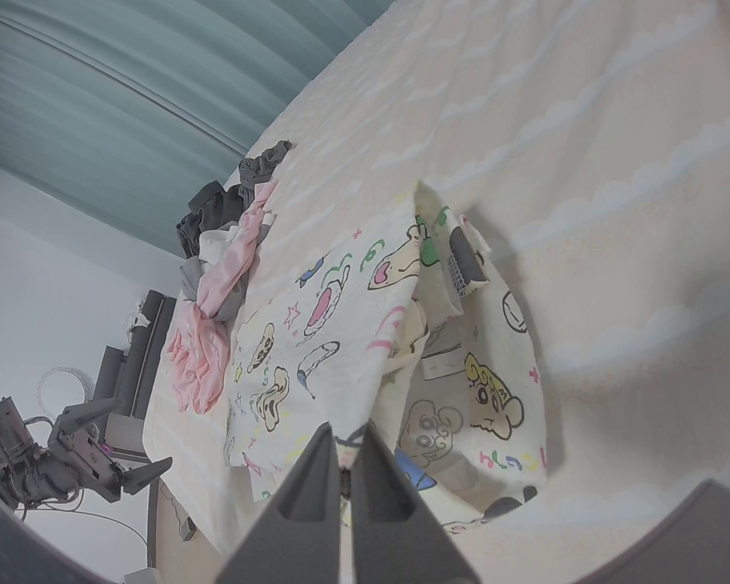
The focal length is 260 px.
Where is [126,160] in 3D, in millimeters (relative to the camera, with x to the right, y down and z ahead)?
(-1672, -932, 1271)

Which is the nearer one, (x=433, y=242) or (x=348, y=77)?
(x=433, y=242)

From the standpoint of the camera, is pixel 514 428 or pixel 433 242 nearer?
pixel 514 428

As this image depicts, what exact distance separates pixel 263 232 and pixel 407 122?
323 mm

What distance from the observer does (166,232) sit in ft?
6.43

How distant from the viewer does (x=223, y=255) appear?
0.43 m

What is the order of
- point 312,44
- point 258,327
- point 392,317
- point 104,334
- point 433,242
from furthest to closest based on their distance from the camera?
point 104,334 > point 312,44 > point 258,327 > point 433,242 > point 392,317

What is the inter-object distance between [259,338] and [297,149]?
0.51 meters

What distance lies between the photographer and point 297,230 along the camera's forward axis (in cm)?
38.0

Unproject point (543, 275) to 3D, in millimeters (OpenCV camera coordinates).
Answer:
(103, -9, 136)

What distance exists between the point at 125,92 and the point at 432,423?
199.3 centimetres

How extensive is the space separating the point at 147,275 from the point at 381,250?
9.021 feet

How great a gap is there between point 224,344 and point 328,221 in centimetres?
27.2

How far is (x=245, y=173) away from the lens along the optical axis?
599 millimetres

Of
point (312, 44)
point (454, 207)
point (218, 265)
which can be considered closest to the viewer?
point (454, 207)

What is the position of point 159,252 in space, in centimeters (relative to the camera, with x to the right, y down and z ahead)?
(-202.0, -37.7, 210.2)

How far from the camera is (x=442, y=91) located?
0.25m

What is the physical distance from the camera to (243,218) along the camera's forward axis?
0.53 meters

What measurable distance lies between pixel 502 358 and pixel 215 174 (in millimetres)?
1970

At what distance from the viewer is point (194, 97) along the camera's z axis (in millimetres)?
1041

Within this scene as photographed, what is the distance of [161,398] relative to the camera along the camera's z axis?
26.56 inches

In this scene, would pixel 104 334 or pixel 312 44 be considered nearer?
pixel 312 44

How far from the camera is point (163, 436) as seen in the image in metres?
0.54
